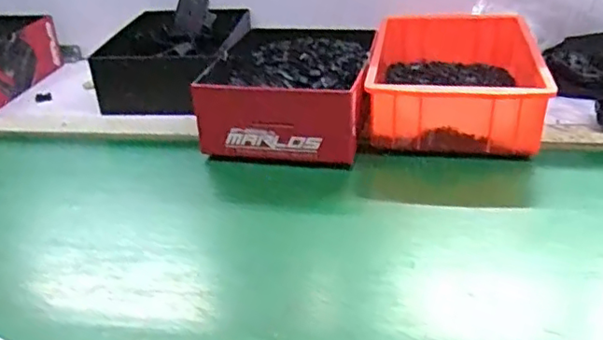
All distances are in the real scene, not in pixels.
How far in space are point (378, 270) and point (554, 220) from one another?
7.59 inches

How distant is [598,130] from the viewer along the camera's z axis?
0.72 meters

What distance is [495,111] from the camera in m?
0.67

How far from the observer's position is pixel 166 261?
57.0 centimetres

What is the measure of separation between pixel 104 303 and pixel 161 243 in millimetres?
88

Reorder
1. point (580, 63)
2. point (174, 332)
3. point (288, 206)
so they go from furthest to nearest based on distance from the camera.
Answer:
point (580, 63)
point (288, 206)
point (174, 332)

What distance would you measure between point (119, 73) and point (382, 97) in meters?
0.40

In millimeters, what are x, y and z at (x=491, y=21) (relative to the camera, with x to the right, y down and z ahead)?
(278, -217, 883)

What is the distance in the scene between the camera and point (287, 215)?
633 mm

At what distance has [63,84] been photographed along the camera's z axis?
3.215 feet

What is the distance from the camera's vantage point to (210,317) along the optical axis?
0.51 m

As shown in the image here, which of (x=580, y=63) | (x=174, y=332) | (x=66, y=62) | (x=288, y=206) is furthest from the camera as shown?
(x=66, y=62)

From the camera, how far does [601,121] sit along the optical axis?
0.72 m

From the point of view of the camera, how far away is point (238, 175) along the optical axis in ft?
2.34

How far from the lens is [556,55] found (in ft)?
2.97

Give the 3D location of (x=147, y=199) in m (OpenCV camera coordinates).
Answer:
(-0.168, 0.032, 0.655)

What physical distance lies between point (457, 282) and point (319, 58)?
0.38 meters

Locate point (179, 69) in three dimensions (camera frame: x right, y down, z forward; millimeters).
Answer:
(-185, -152, 915)

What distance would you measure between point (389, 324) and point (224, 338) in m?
0.13

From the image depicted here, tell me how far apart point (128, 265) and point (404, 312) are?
0.857ft

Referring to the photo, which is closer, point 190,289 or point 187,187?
point 190,289

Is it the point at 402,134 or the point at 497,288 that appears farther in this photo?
the point at 402,134

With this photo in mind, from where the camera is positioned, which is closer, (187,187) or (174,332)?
(174,332)
